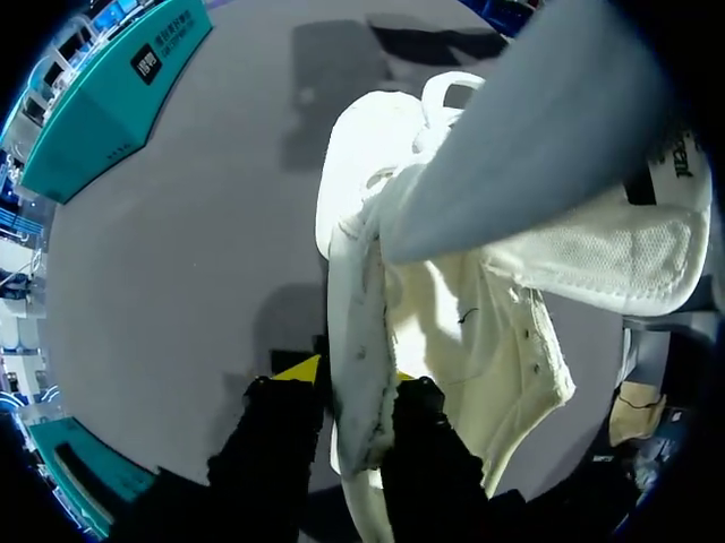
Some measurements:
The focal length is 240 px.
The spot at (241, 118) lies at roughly 18 cm from the camera.
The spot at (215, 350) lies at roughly 15 cm from the camera.
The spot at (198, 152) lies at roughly 18 cm from the camera.
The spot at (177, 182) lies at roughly 17 cm from the camera.
